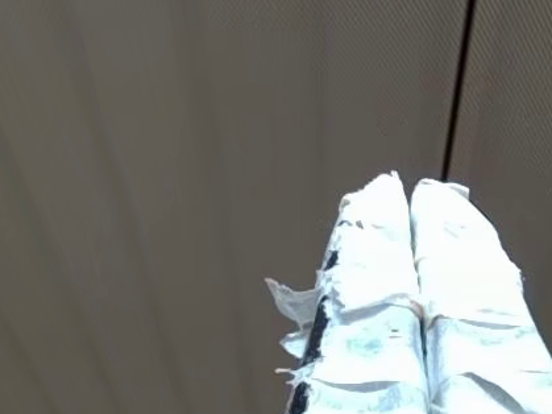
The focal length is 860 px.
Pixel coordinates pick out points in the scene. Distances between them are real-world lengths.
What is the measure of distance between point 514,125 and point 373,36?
7.3 centimetres

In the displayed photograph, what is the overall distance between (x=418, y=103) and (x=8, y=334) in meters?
0.296

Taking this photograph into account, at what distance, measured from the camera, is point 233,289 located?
0.453 meters

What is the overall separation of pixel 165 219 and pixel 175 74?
92 millimetres

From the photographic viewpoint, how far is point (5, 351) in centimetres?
52.6

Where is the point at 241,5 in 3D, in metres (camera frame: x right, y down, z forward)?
(-0.011, -0.071, 0.311)

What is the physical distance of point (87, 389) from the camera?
560 mm

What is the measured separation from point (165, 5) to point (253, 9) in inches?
1.23

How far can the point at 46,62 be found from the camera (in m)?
0.342

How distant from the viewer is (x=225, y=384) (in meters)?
0.539

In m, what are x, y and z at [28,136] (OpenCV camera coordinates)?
(-0.104, -0.029, 0.375)

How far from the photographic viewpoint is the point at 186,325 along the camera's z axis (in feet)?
1.595

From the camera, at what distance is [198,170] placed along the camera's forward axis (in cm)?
38.1

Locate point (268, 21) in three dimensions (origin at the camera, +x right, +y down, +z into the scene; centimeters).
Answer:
(-0.2, -6.6, 31.6)

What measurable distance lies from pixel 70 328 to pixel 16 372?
2.91 inches

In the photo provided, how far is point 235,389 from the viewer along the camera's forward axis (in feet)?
1.786

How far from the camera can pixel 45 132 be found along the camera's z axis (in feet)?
1.222

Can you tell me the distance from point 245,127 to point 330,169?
0.139 ft
